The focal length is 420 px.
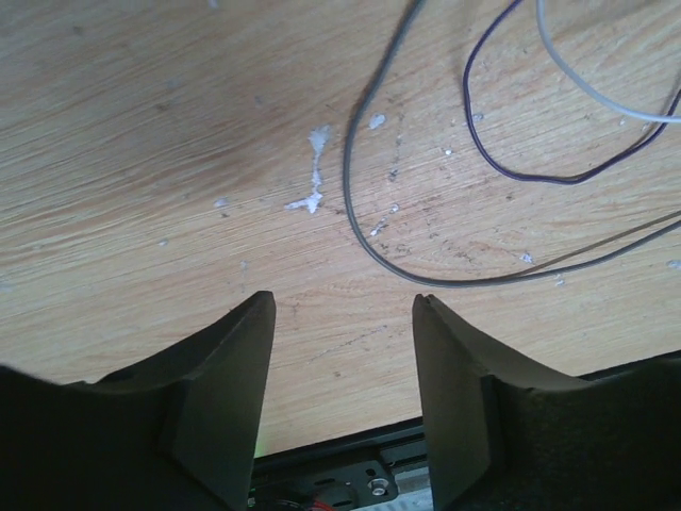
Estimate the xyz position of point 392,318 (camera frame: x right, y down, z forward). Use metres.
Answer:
(0.028, 0.034, 0.231)

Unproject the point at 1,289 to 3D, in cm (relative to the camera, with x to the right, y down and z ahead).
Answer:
(-16.7, 1.6, 20.2)

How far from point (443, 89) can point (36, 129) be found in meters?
0.16

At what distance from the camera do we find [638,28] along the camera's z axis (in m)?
0.15

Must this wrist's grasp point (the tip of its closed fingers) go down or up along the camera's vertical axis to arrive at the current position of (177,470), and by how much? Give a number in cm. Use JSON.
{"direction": "down", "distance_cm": 1.7}

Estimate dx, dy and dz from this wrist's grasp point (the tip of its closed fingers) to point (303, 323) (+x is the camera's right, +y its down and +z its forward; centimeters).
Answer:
(-1.4, 1.9, 7.9)

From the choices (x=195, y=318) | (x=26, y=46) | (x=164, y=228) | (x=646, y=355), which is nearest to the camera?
(x=26, y=46)

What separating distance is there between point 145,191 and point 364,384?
0.562ft

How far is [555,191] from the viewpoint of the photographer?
190mm

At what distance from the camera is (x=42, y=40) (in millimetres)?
142

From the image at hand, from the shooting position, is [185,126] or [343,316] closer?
[185,126]

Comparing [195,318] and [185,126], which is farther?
[195,318]

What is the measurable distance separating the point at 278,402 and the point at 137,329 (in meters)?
0.10

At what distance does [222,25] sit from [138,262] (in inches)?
4.50

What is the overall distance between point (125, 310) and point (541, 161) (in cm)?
21.4

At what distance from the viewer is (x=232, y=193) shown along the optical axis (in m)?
0.18

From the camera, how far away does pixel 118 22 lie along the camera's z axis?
14.0cm

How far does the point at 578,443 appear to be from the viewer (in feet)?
0.16

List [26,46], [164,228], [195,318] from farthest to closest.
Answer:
[195,318] → [164,228] → [26,46]

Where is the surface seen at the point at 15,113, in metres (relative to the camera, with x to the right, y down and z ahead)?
(-0.123, -0.054, 0.155)

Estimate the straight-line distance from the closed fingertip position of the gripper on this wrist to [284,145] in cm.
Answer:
6.8

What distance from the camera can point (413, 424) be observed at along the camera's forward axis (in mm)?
294

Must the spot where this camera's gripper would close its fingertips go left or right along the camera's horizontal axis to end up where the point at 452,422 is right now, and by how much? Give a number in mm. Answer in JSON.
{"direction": "right", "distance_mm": 30}

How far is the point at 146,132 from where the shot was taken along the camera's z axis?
0.533 ft

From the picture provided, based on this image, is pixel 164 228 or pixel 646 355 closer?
pixel 164 228

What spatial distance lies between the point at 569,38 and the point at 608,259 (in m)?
0.12

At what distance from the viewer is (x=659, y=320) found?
9.73 inches
